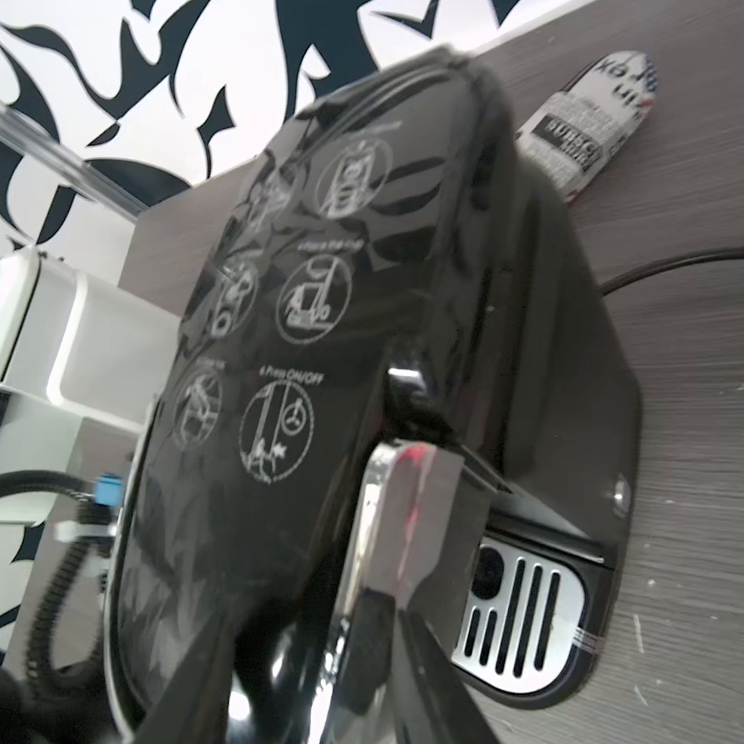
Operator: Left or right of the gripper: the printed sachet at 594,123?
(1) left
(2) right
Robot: 2
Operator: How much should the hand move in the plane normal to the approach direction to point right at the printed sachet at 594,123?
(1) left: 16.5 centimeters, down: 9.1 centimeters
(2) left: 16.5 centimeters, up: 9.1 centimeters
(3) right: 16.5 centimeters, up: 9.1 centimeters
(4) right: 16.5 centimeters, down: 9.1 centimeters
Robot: 3
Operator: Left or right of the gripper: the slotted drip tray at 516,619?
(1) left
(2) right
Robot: 2
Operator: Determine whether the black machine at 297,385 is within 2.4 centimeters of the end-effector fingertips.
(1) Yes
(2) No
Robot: 2
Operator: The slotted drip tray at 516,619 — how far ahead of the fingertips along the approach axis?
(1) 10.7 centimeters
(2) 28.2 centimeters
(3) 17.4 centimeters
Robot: 1
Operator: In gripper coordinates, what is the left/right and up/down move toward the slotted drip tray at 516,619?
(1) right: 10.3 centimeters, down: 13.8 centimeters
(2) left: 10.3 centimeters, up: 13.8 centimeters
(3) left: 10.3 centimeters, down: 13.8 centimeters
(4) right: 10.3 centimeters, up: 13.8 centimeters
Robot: 1
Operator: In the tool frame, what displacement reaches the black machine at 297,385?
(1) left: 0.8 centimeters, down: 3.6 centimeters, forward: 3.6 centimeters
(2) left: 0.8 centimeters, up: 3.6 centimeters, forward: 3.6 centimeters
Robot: 2
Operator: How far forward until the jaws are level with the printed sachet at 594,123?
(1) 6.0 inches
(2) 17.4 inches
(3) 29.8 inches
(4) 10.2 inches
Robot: 4
